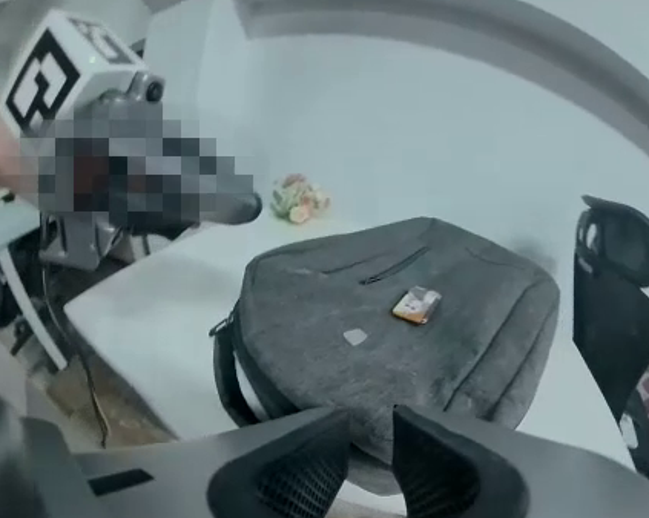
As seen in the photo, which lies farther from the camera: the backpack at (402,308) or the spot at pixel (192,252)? the spot at pixel (192,252)
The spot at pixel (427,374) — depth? around 16.7 centimetres
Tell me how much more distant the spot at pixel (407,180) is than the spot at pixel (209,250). around 29.0 centimetres
